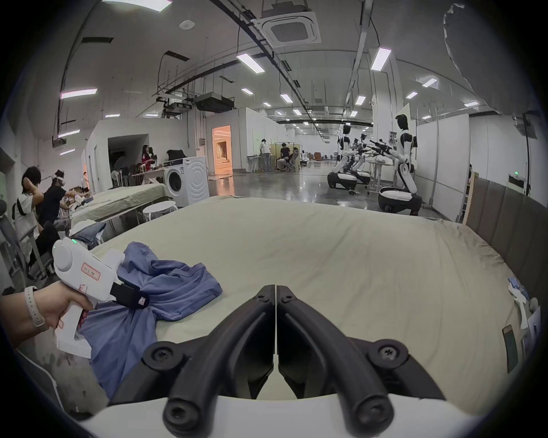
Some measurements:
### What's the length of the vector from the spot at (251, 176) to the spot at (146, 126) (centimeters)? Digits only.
515.0

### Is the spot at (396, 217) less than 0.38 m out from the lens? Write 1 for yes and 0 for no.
0

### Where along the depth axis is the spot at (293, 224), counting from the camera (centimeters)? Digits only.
70.5

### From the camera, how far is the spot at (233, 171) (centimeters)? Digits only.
757.2

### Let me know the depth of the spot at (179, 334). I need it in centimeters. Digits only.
22.1

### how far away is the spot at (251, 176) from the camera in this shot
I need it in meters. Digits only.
6.234

